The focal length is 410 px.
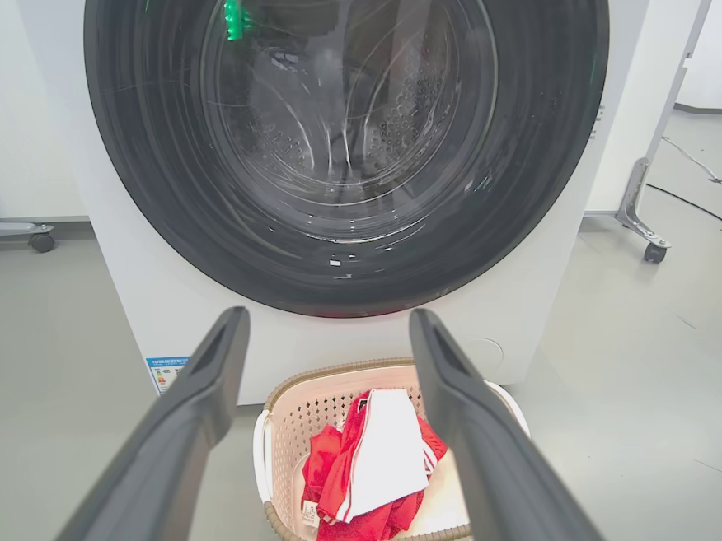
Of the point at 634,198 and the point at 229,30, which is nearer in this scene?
the point at 229,30

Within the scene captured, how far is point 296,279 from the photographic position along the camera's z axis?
1.458 ft

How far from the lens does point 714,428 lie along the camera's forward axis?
0.638 m

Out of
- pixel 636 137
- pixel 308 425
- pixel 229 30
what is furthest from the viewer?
pixel 636 137

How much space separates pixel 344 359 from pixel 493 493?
1.715 feet

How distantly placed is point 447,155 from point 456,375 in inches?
16.35

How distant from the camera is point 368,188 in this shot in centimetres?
46.9

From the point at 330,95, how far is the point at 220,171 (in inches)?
5.46

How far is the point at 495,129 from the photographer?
42.2 centimetres

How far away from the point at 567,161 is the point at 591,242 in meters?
0.850

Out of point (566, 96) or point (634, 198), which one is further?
point (634, 198)

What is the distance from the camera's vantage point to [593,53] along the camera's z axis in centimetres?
34.9

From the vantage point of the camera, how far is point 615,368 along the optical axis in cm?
74.0

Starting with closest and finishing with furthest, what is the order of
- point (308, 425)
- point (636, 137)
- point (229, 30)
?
1. point (229, 30)
2. point (308, 425)
3. point (636, 137)

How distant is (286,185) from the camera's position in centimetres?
45.3

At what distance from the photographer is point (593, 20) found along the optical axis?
13.15 inches

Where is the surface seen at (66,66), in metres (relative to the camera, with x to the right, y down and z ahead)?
(-0.263, -0.182, 0.331)

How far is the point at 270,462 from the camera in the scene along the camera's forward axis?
408 mm

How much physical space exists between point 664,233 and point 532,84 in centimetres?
110.1

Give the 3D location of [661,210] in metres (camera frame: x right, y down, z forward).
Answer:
(0.971, -0.194, 1.343)

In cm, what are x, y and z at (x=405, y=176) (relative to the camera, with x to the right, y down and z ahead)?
(5.1, -10.6, 46.3)

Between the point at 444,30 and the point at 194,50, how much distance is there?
23.5 centimetres

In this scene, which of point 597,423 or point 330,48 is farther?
point 597,423
